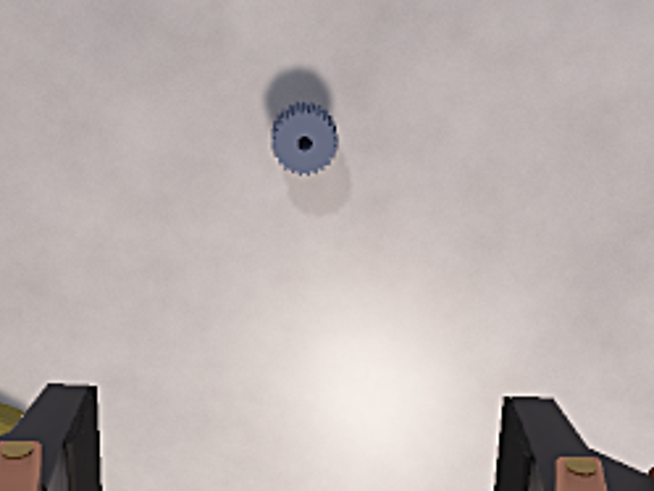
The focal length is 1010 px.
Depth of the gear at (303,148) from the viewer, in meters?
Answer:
~0.454 m
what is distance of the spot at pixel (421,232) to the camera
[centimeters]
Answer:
~48.8 cm
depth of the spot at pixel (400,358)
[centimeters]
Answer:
~51.0 cm
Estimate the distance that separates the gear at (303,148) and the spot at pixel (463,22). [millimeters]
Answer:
~92 mm
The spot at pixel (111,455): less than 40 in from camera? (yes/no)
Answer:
yes
